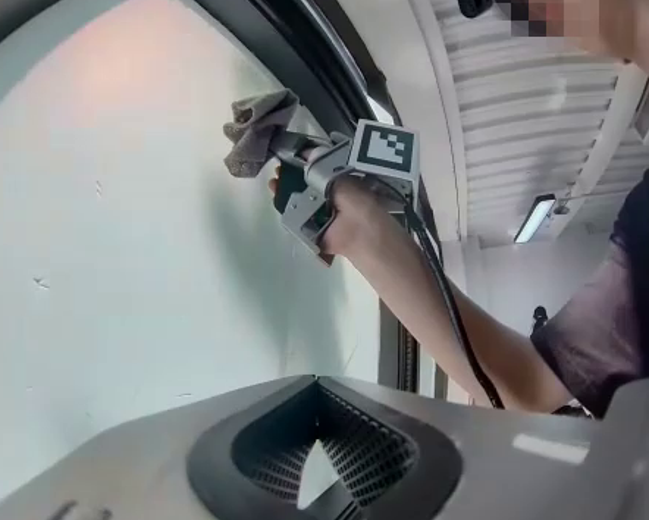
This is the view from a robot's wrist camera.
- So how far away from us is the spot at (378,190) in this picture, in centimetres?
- Around 22.2 cm.
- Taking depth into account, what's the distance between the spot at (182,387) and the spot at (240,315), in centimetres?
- I get 9.3 cm.
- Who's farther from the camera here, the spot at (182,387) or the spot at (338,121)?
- Farther: the spot at (338,121)
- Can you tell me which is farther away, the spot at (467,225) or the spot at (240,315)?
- The spot at (467,225).
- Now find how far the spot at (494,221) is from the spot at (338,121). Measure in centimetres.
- Roughly 310.8 cm.
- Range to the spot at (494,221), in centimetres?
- Close to 258.0 cm.
